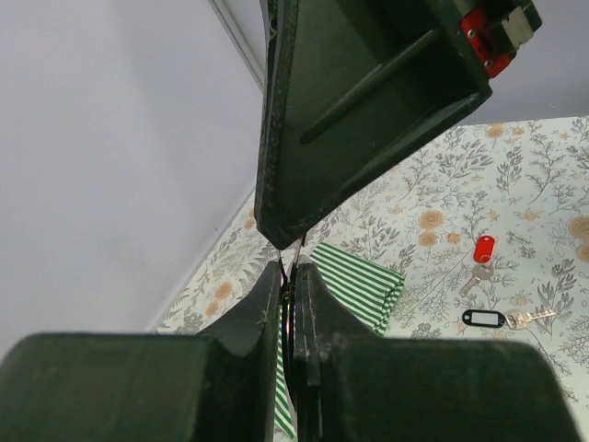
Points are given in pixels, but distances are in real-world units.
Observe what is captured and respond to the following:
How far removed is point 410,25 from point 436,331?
0.440m

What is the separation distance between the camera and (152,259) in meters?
0.750

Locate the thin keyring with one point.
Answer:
[291, 295]

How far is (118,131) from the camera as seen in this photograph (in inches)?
26.41

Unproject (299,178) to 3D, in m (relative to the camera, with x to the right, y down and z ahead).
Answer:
(0.001, -0.015, 0.111)

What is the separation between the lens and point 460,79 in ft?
0.333

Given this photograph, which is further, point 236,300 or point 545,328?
point 236,300

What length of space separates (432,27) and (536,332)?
1.427 ft

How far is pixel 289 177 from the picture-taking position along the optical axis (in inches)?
4.37

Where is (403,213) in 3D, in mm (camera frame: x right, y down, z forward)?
(187, -23, 627)

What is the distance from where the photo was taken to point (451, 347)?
33mm

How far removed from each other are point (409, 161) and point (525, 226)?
0.262m

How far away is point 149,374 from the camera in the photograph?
0.102 ft

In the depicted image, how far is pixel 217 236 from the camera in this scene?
86.8 cm

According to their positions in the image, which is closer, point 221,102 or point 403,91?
point 403,91

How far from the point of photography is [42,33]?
568 millimetres

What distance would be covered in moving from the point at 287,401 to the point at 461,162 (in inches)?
19.48

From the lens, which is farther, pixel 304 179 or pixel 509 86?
pixel 509 86
